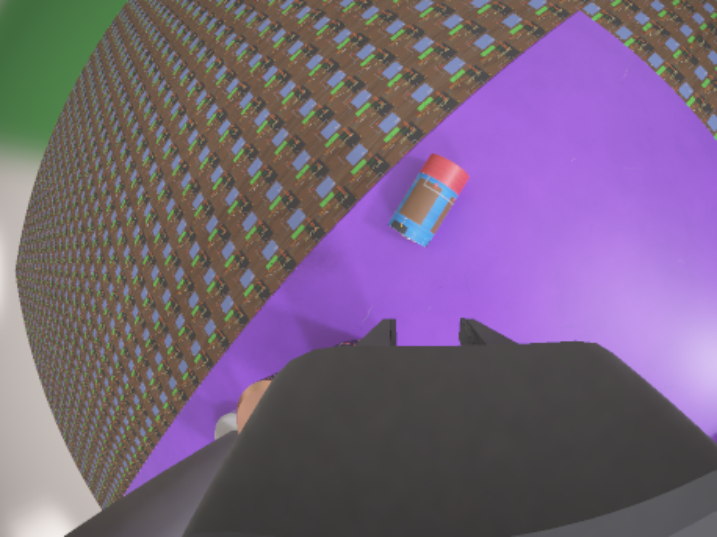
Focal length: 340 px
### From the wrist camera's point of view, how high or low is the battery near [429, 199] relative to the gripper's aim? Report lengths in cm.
Up: 5.7 centimeters.

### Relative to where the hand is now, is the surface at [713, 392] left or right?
Right.

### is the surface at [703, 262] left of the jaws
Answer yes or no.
No.

